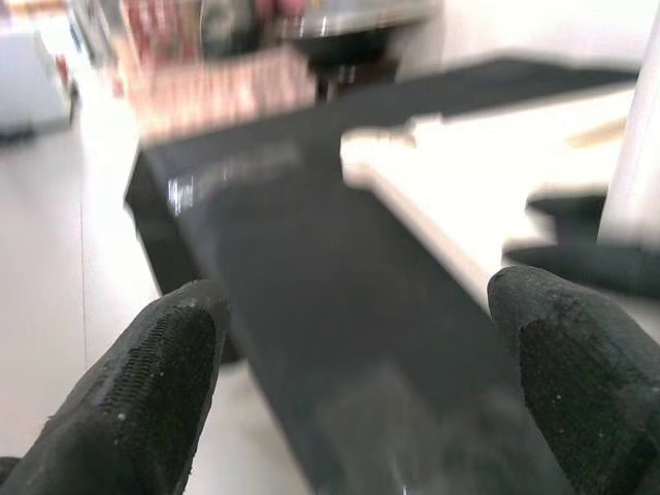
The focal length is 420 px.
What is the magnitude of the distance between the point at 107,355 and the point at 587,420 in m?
0.079

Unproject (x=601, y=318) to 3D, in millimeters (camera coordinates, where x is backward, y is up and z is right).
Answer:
(-69, -12, 44)

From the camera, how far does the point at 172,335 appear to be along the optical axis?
0.074 metres

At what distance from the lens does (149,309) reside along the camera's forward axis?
0.080 meters

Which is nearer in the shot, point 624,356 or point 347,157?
point 624,356

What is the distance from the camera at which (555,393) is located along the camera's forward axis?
0.245 feet

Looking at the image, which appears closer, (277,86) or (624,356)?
(624,356)

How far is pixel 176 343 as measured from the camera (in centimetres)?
7.4

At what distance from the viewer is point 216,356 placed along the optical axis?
0.293 ft

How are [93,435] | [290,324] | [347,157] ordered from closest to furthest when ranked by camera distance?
[93,435] → [290,324] → [347,157]

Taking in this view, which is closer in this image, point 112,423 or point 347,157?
point 112,423

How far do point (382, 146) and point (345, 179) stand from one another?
5.0 cm

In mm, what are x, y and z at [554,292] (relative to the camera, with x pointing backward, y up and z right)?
(-78, -8, 41)

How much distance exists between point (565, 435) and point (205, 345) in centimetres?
6.8

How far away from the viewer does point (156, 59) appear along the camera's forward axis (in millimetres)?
1032

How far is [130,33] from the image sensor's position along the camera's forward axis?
3.239 feet

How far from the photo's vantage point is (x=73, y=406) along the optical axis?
0.197 feet

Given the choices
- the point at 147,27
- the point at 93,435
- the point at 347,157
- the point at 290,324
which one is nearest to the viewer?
the point at 93,435

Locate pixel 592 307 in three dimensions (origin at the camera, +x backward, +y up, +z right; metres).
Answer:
(-0.071, -0.010, 0.044)

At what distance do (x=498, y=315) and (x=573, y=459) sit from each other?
0.105 feet

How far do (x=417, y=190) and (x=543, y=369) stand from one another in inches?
11.31

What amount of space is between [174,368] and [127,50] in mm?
1180

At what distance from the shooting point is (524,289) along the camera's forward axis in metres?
0.085
